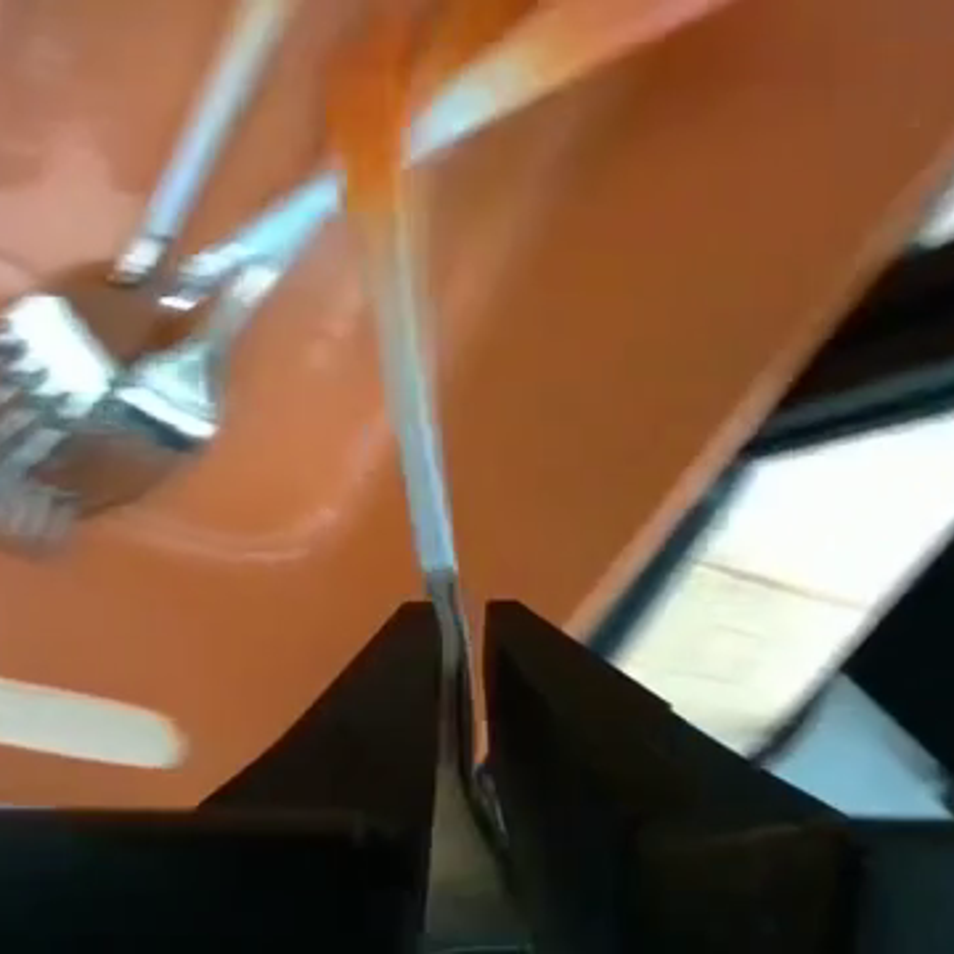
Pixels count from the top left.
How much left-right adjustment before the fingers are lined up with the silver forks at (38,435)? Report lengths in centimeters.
8.5 to the left

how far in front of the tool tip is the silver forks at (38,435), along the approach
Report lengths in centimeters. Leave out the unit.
8.4

